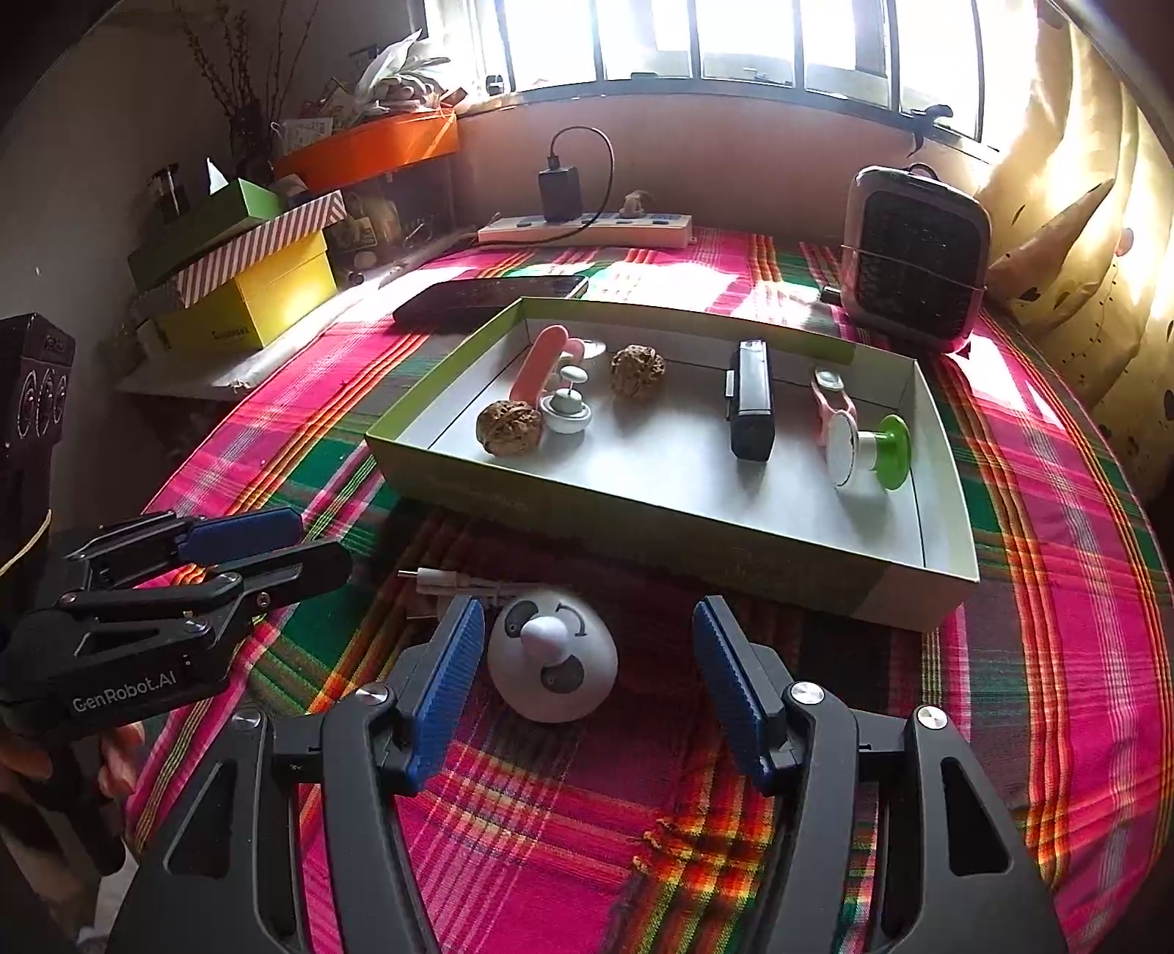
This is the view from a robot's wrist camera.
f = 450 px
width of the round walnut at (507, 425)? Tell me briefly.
1.2 inches
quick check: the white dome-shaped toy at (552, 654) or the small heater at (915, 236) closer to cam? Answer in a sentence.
The white dome-shaped toy is closest.
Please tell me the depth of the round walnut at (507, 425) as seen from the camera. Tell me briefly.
Maybe 7.6 inches.
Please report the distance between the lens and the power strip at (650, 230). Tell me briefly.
16.9 inches.
